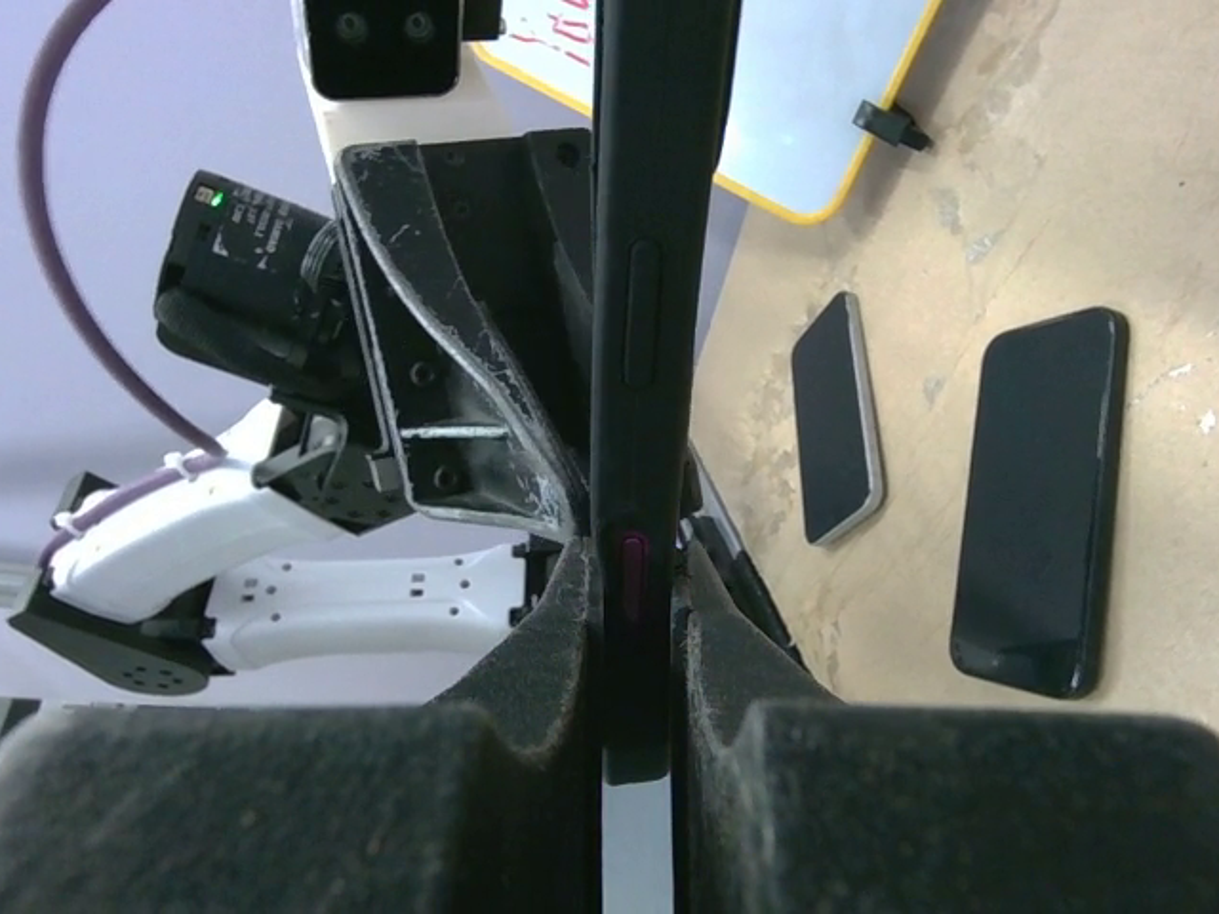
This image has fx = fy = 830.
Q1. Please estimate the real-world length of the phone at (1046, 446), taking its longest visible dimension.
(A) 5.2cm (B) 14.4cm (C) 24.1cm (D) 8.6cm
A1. B

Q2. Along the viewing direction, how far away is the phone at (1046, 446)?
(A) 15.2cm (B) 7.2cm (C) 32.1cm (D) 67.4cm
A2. C

